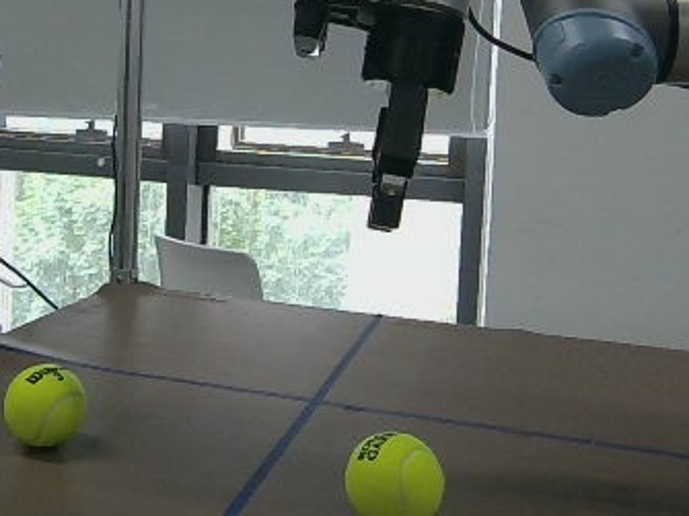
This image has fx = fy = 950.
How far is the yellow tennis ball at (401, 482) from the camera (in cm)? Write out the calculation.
True size ≈ 6.8 cm
Opposite edges: (346, 482), (445, 482)
Apparent size = 445 - 346 = 99 px
Depth = focal length * true size / apparent size = 950 * 6.8 / 99 = 65.3 cm
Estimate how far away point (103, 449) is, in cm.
79.7
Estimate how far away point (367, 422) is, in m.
0.888
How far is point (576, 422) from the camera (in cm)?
91.6
